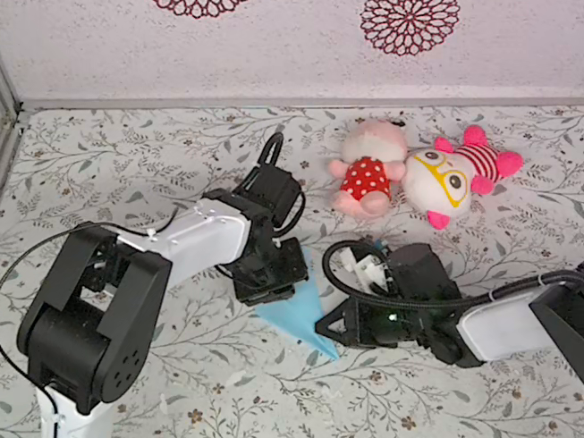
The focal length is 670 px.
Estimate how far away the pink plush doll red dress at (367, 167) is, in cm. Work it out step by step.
Edge pixels: (344, 213), (390, 121)
Real span ≈ 17.5 cm
Span in the image = √((390 - 344)² + (213 - 121)²) = 103 px
Depth = focal length × real span / span in the image = 670 × 17.5 / 103 = 113.8 cm
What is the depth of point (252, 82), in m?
1.26
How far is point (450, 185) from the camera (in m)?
1.02
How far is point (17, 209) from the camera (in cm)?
109.1
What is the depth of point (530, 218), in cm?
108.0
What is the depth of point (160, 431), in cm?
86.1
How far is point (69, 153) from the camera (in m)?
1.17
